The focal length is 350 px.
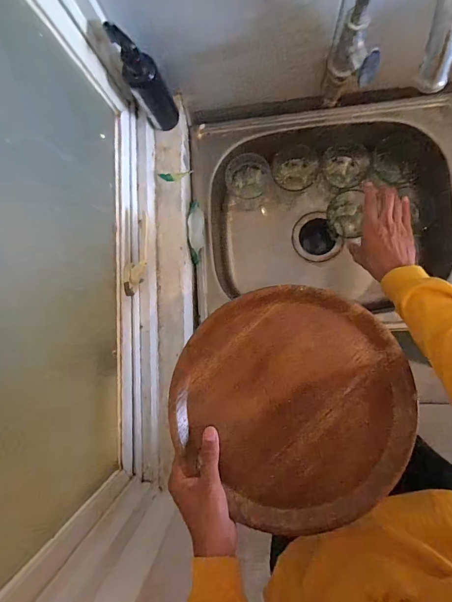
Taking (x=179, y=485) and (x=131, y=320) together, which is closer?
(x=179, y=485)

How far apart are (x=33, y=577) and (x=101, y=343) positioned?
0.878 feet

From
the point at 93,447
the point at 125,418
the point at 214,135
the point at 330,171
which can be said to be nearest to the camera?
the point at 93,447

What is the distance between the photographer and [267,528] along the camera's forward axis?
0.428 m

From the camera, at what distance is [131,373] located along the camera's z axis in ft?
1.850

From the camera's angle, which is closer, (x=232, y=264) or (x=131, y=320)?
(x=131, y=320)

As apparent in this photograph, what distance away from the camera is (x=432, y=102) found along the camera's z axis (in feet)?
2.016

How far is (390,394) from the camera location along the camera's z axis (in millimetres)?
430

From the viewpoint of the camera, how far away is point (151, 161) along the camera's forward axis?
607mm

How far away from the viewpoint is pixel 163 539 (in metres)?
0.482

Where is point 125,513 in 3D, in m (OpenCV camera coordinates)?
(-0.139, 0.292, 0.484)

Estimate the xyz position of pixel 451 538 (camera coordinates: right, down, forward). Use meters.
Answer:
(0.263, 0.277, 0.410)

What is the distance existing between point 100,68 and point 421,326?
1.770 ft

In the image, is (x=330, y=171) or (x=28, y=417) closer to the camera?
(x=28, y=417)

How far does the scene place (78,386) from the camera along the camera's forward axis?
0.468m

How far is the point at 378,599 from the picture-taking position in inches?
14.17

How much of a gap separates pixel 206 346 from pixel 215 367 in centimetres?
3.0

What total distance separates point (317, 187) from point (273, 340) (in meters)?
0.442

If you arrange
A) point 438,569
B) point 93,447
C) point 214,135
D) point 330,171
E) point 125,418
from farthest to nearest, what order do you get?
point 330,171 > point 214,135 > point 125,418 > point 93,447 > point 438,569

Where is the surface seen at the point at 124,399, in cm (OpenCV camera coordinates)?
(-15.7, 15.3, 54.6)

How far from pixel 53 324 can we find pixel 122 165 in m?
0.267

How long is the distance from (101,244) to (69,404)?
228 mm

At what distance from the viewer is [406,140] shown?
2.074 ft
